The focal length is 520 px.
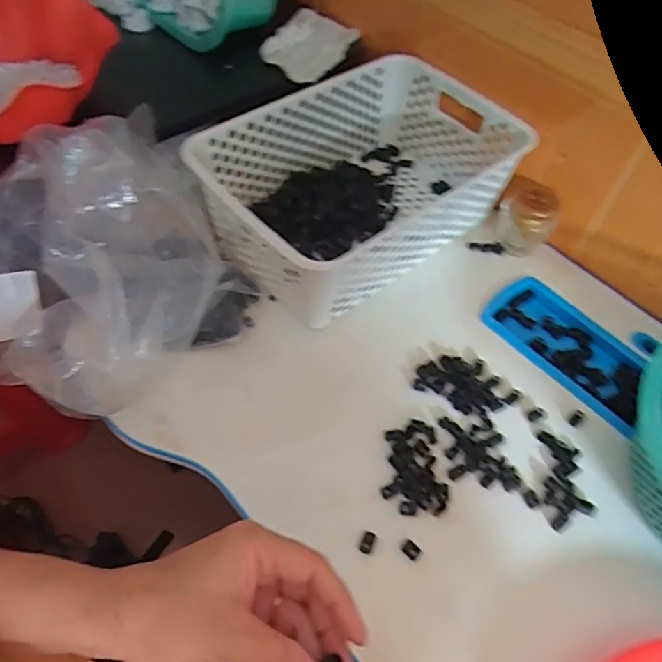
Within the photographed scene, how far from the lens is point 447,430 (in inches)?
18.08

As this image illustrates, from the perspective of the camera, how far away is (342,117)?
632 mm

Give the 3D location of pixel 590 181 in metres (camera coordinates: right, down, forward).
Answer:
(0.281, -0.162, 0.561)

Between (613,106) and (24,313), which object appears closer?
(24,313)

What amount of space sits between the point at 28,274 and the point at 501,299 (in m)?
0.472

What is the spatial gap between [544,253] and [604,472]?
0.902 feet

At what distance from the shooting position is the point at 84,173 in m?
0.384

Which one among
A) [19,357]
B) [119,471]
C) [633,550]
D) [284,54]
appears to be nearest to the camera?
[633,550]

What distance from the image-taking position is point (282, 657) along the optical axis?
0.835 ft

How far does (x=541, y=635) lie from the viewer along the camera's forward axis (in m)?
0.372

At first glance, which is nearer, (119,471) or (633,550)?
(633,550)

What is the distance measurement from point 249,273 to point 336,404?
17.6cm

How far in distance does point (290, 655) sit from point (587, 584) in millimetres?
253

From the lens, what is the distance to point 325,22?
28.98 inches

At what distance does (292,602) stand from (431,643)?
140 millimetres

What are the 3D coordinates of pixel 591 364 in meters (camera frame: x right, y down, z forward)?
(0.267, 0.035, 0.533)

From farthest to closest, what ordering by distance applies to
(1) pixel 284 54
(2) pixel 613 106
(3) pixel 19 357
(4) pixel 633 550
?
(1) pixel 284 54 > (2) pixel 613 106 > (3) pixel 19 357 > (4) pixel 633 550

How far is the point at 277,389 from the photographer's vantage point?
0.494 meters

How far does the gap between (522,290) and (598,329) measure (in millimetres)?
90

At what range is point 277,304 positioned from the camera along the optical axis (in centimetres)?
53.5

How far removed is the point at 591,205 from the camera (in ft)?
1.844

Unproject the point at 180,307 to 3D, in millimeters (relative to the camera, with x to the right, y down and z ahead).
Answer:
(-114, -18, 391)
